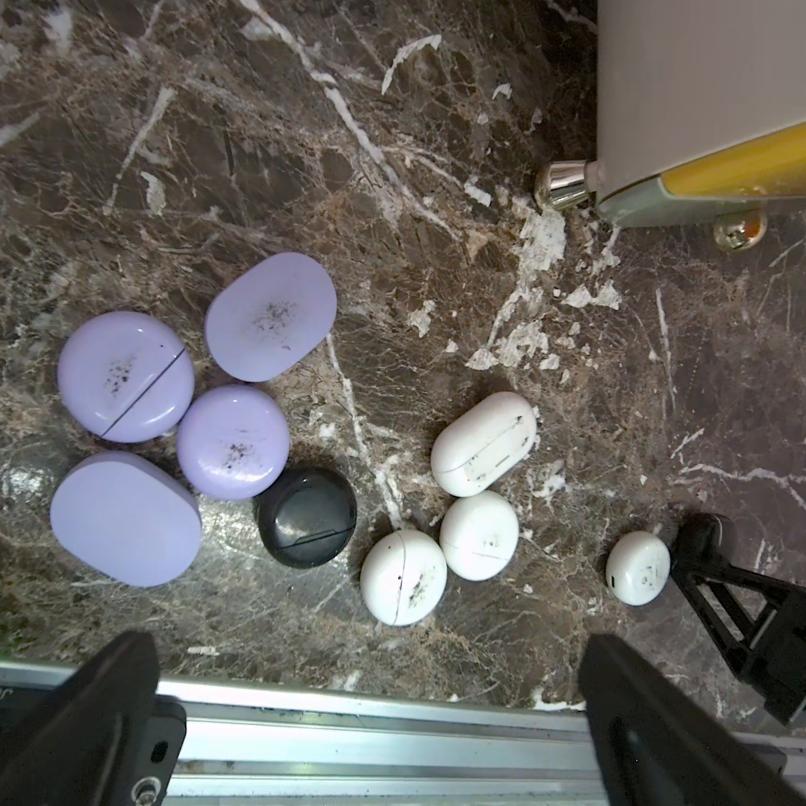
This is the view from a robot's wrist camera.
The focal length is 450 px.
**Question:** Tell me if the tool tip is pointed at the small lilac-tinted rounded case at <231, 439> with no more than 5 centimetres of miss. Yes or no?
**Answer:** no

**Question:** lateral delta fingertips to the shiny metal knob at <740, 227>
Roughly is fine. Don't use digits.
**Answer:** right by nineteen centimetres

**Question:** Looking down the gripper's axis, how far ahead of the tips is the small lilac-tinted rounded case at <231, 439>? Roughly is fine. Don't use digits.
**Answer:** eleven centimetres

